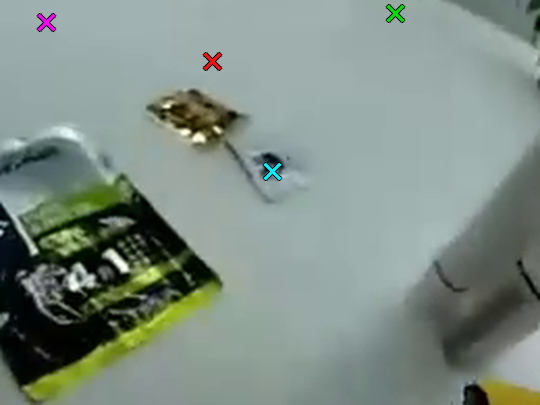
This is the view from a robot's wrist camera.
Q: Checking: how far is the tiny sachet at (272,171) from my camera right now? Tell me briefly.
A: Approximately 12.7 in.
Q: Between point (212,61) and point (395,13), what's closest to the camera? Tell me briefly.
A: Looks like point (212,61).
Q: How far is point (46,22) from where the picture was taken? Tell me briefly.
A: Estimated at 14.7 in.
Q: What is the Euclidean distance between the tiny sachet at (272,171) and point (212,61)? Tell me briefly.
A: Roughly 6.2 in in a straight line.
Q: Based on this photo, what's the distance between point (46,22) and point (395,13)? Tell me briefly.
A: About 27.8 in, straight-line.
